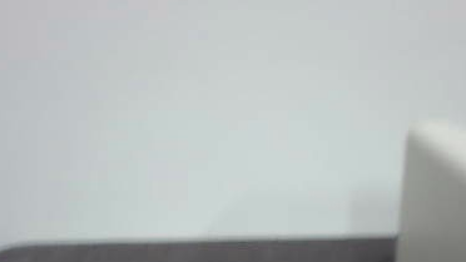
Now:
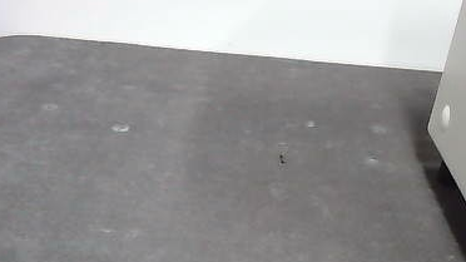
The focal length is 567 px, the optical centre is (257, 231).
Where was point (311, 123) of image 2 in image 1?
out of view
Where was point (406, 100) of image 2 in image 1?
out of view
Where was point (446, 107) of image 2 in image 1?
out of view
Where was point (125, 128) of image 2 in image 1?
out of view
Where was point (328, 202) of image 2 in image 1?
out of view
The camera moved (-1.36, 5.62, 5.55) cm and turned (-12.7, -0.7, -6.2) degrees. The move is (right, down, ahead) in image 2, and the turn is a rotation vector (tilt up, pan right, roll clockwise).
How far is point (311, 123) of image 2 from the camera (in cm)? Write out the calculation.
Match in image 1: out of view, so can't triangulate
Depth by eye ≈ 54.8 cm
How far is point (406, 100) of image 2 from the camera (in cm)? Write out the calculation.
Match in image 1: out of view, so can't triangulate
Depth by eye ≈ 61.9 cm
